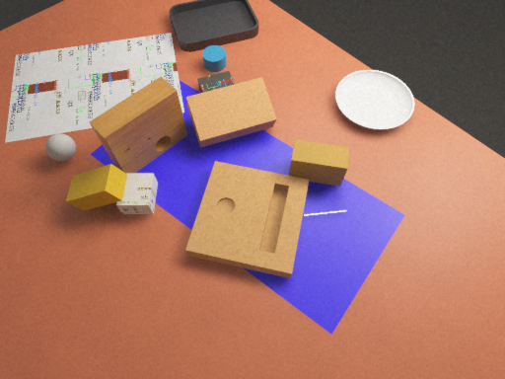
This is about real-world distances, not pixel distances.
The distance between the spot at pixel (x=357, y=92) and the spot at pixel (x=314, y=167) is 21.2 centimeters.
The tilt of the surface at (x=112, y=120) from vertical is 90°.
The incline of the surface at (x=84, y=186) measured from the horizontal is 26°.
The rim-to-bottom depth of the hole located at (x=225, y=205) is 0.6 centimeters.
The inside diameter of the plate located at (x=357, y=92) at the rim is 12.8 centimeters.
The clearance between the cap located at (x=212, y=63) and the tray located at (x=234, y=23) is 2.4 centimeters.
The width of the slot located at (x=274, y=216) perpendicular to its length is 2.2 centimeters.
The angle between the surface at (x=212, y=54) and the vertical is 90°.
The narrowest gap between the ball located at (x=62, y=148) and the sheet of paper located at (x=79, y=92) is 3.0 centimeters.
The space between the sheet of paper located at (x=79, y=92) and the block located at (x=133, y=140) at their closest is 1.8 centimeters.
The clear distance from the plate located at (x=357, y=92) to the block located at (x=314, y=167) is 7.9 centimeters.
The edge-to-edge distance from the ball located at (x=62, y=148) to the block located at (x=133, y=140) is 6.0 centimeters.
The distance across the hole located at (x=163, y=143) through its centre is 3.0 centimeters.
